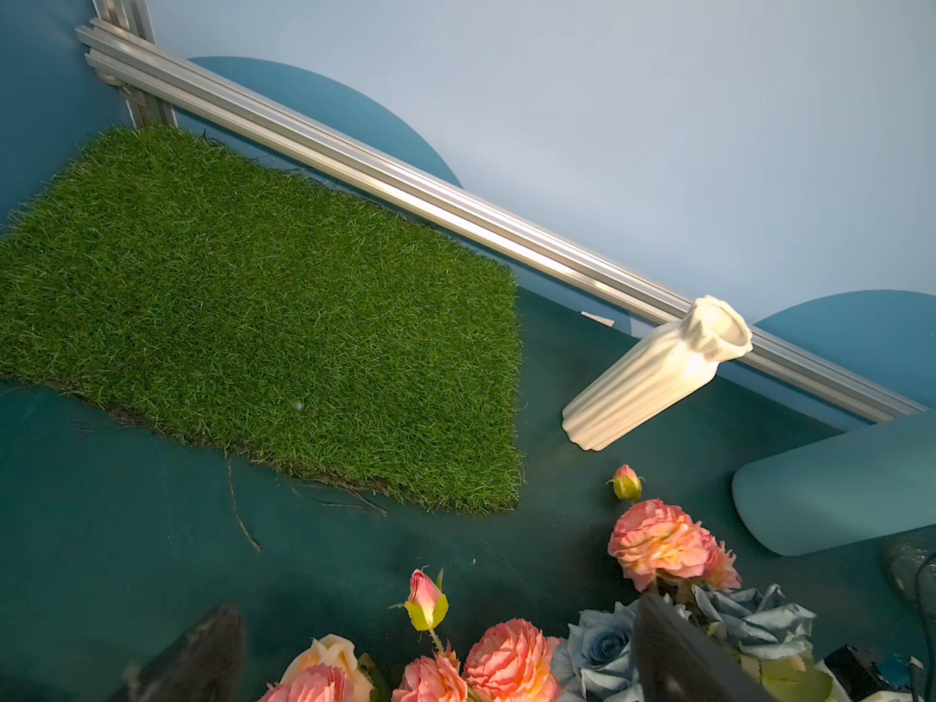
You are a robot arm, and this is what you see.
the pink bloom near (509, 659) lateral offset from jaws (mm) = right by 47
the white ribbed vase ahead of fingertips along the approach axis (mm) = 212
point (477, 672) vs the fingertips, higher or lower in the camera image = lower
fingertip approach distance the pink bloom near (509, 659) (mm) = 89
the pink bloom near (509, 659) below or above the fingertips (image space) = below
